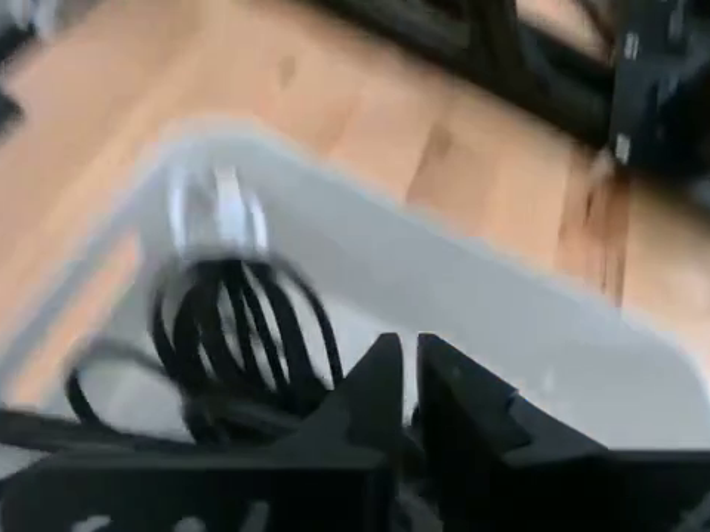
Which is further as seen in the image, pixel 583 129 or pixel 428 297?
pixel 583 129

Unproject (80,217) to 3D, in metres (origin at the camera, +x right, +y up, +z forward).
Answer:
(-0.123, 0.021, 0.217)

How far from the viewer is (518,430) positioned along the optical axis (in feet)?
0.203

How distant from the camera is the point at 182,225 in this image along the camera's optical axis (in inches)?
9.06

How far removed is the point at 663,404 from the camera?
23.4 centimetres

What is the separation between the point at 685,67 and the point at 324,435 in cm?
40.4

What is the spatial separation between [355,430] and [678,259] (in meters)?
0.313

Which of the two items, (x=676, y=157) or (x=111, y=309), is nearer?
(x=111, y=309)

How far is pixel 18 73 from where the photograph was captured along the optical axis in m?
0.238

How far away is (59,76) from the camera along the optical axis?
0.804ft

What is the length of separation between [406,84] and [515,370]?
0.598 feet

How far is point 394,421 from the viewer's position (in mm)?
67

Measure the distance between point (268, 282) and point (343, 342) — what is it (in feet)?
0.146

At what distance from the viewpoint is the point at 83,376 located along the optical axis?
190 mm

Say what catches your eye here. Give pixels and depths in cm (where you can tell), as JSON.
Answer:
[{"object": "white cable", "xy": [218, 207]}, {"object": "coiled black USB-C cable", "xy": [238, 333]}, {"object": "tray", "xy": [519, 319], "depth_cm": 23.3}]

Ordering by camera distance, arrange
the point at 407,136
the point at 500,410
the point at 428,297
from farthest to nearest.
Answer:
1. the point at 407,136
2. the point at 428,297
3. the point at 500,410

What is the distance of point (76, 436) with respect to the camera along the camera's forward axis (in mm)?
174

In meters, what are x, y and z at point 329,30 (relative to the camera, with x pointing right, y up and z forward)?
(-0.016, 0.148, 0.301)
